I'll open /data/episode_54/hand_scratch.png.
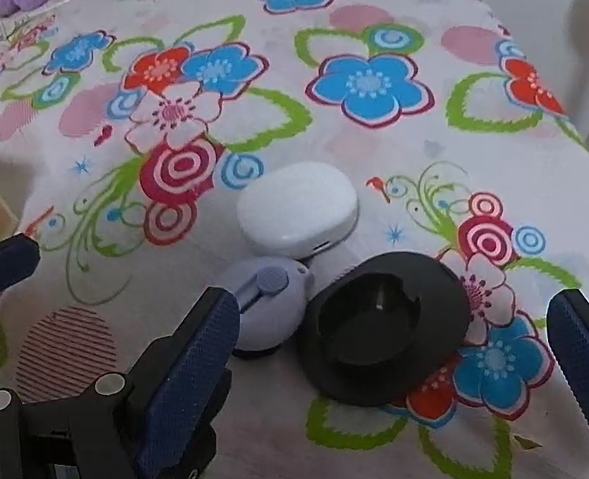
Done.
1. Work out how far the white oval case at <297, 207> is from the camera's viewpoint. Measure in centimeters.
18.9 centimetres
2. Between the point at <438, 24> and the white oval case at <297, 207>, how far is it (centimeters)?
23.1 centimetres
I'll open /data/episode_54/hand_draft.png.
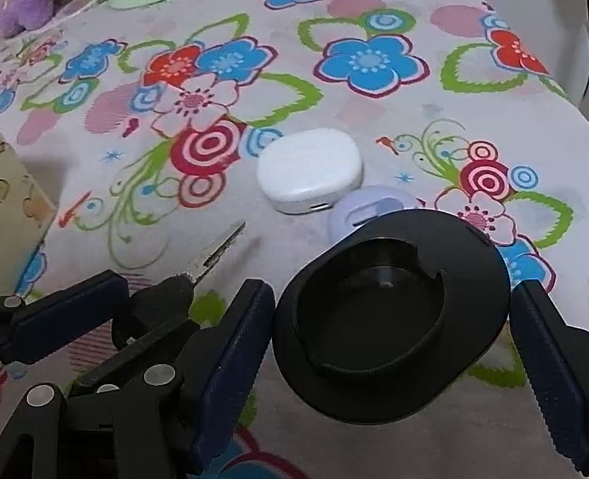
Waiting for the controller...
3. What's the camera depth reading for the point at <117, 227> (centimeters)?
24.1 centimetres
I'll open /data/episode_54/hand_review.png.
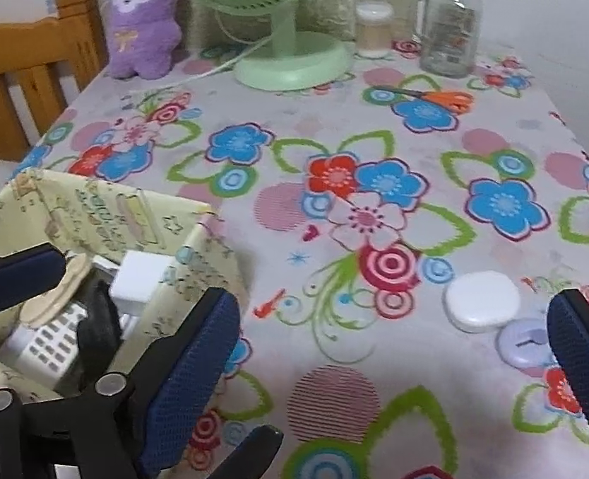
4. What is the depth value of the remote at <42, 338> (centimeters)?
28.6 centimetres
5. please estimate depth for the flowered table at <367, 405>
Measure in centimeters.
26.4 centimetres
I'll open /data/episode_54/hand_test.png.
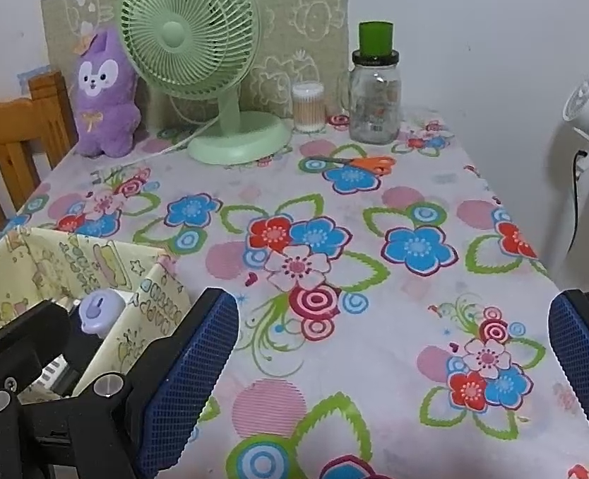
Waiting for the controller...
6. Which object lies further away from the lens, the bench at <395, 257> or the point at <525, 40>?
the point at <525, 40>
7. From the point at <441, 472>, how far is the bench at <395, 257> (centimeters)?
24.0 centimetres
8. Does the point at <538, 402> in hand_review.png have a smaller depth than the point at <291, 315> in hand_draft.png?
no
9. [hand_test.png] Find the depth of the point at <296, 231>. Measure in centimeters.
50.7 centimetres
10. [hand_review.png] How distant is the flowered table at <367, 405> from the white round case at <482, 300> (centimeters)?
10.8 centimetres
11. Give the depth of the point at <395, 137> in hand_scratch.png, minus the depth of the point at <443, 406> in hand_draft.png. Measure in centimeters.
8.2 centimetres
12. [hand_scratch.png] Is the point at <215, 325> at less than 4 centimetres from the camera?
no
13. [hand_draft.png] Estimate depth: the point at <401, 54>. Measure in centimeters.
29.2 centimetres
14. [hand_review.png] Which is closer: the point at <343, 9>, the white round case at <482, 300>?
the white round case at <482, 300>
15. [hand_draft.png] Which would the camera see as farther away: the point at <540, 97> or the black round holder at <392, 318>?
the point at <540, 97>
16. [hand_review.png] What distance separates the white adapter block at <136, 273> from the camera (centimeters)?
27.8 centimetres
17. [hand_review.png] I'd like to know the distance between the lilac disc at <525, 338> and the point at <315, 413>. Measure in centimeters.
15.1 centimetres
